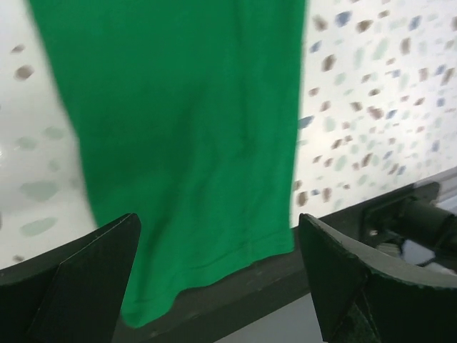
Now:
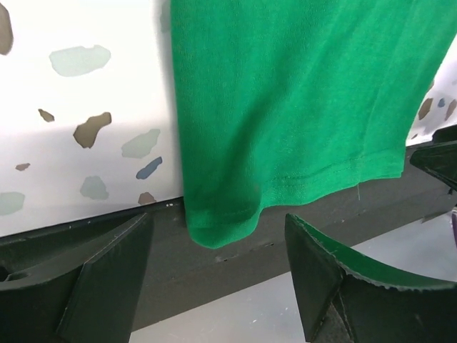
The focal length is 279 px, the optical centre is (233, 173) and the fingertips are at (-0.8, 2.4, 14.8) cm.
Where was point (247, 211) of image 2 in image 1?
[164, 295]
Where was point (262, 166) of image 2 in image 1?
[171, 262]
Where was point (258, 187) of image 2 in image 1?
[172, 277]
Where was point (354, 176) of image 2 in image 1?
[246, 259]
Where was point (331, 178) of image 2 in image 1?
[228, 263]
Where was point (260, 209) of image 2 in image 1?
[175, 292]
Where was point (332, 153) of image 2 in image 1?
[224, 246]
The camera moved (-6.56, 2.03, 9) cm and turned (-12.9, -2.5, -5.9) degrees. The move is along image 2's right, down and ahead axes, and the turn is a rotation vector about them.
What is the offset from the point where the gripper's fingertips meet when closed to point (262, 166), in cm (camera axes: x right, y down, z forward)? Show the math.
In image 1: (171, 262)
Lens distortion: small
Corrected for the turn = (171, 262) rotated by (12.9, 2.5, 5.9) degrees = (181, 190)
Shift in x = 181 - 262 = -81 px
Pixels from centre = 181 - 233 = -52 px
Depth = (focal length * move right - pixels from centre * move ahead) / shift = (279 * (-6.56) - (-52) * 9) / (-81) = (-1830.24 - (-468)) / (-81) = -1362.24 / (-81) = 16.8 cm
Right of the camera = (x - centre x) * depth / focal length = (262 - 233) * 16.8 / 279 = 1.7 cm
Down from the camera = (y - centre y) * depth / focal length = (166 - 173) * 16.8 / 279 = -0.4 cm
From the fingertips = (right, down, depth) - fingertips = (1.7, -0.4, 16.8) - (-0.8, 2.4, 14.8) = (2.5, -2.8, 2.0) cm
If I closed now, would that point be between the fingertips? no
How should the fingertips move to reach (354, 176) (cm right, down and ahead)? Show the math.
In image 1: (246, 259)
Lens distortion: small
Corrected for the turn = (246, 259) rotated by (12.9, 2.5, 5.9) degrees = (252, 195)
Shift in x = 252 - 354 = -102 px
Pixels from centre = 252 - 233 = 19 px
Depth = (focal length * move right - pixels from centre * move ahead) / shift = (279 * (-6.56) - 19 * 9) / (-102) = (-1830.24 - 171) / (-102) = -2001.24 / (-102) = 19.6 cm
Right of the camera = (x - centre x) * depth / focal length = (354 - 233) * 19.6 / 279 = 8.5 cm
Down from the camera = (y - centre y) * depth / focal length = (176 - 173) * 19.6 / 279 = 0.2 cm
From the fingertips = (right, down, depth) - fingertips = (8.5, 0.2, 19.6) - (-0.8, 2.4, 14.8) = (9.3, -2.2, 4.8) cm
If I closed now, would that point be between the fingertips? no
